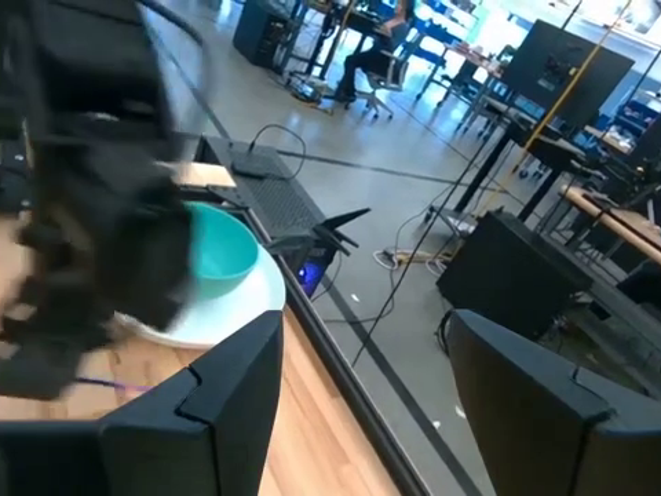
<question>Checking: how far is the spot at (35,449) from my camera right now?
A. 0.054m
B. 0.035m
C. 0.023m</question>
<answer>B.</answer>
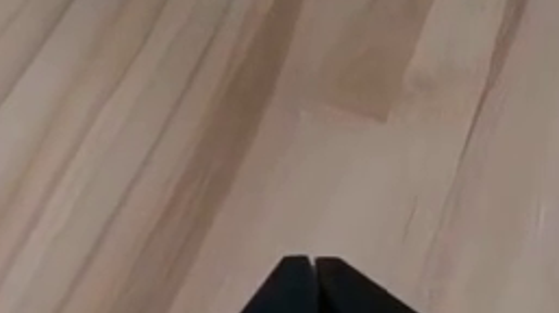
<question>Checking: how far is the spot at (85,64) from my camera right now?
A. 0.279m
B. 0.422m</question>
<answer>B.</answer>
